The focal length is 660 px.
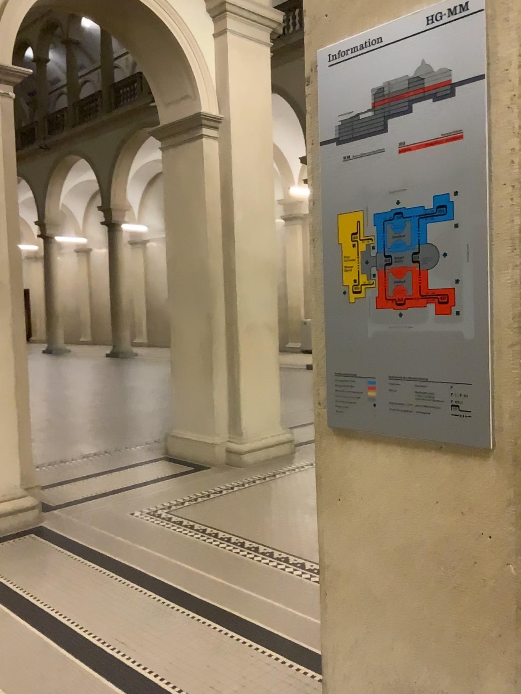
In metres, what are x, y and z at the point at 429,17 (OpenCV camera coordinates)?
(0.35, -0.68, 1.34)

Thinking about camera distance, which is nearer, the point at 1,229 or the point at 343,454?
the point at 343,454

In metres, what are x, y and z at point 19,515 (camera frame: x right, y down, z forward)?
(-1.63, 1.15, 4.51)

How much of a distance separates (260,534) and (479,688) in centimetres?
287

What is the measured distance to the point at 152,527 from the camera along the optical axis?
14.2ft

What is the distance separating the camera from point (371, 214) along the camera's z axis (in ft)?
4.82

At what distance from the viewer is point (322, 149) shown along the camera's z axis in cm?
157

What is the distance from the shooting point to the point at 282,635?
2910mm

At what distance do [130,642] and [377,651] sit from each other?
1.71m

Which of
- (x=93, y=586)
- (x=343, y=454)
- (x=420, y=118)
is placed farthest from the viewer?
(x=93, y=586)

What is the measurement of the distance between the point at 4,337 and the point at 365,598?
141 inches

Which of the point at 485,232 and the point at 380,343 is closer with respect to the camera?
the point at 485,232

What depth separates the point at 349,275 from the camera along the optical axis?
1524 millimetres

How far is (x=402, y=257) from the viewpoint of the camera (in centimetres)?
142

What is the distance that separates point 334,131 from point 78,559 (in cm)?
320

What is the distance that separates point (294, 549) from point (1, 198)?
118 inches

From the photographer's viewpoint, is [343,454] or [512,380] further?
[343,454]

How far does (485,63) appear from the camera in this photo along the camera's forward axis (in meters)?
1.26

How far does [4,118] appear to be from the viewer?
4.41 metres

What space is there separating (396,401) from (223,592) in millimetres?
2276

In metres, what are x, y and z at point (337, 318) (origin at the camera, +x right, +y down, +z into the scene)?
(0.18, -0.07, 1.56)

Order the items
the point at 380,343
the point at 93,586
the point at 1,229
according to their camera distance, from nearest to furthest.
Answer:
the point at 380,343 < the point at 93,586 < the point at 1,229

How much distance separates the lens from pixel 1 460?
14.8 feet
